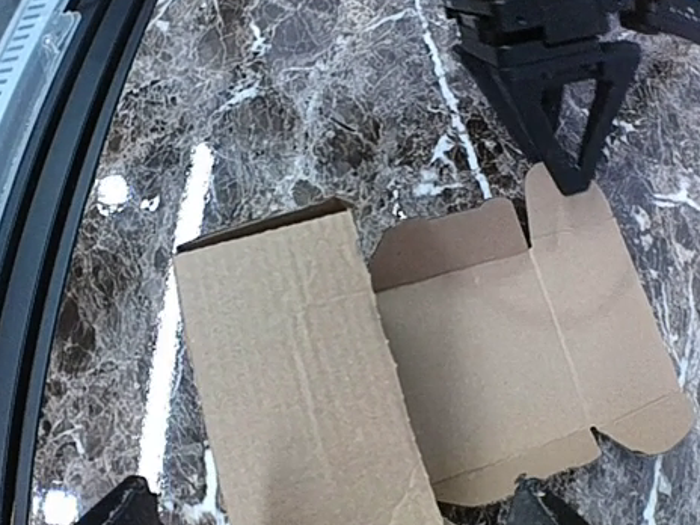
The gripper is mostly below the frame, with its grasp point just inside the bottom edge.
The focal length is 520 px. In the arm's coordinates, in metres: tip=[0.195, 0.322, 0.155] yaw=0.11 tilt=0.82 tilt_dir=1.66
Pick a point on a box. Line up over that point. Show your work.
Box: pixel (525, 347)
Spot straight below the gripper: (332, 489)
Error right in the image: about 0.099 m
Error up in the image: about 0.056 m
Image right, in the arm's axes = (cos(yaw), sin(yaw)) = (cos(0.11), sin(0.11)) = (0.994, 0.110)
Image up, in the arm's axes = (-sin(yaw), cos(yaw)) = (-0.110, 0.994)
Move = error right * image right + error up * image up = 0.099 * (0.994, 0.110) + 0.056 * (-0.110, 0.994) = (0.092, 0.067) m
Goal = tip + move = (0.195, 0.322) + (0.092, 0.067) = (0.287, 0.389) m
Distance to move = sqrt(0.092^2 + 0.067^2) = 0.114 m
Lined up already (within 0.02 m)? 0.114 >= 0.02, so no
